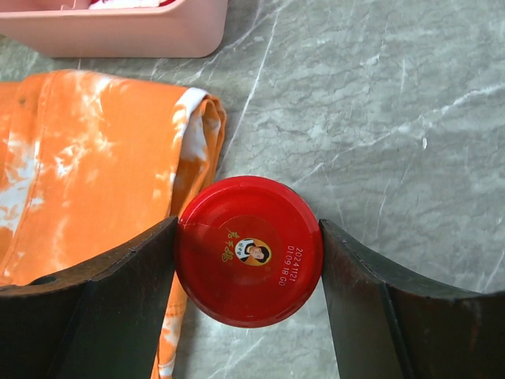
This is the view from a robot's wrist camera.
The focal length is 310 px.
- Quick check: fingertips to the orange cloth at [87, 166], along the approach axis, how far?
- 11.1 centimeters
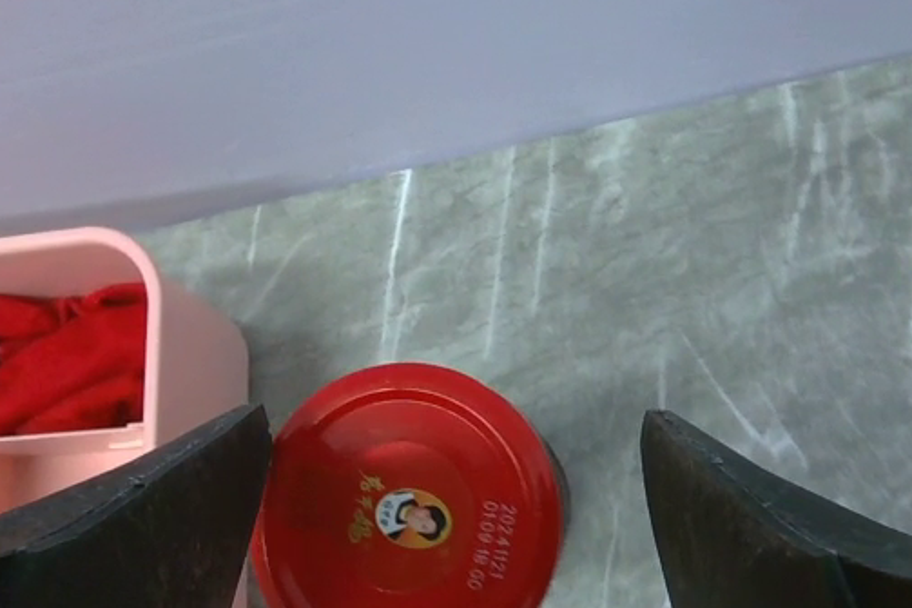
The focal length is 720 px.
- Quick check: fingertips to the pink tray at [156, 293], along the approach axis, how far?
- 6.9 centimeters
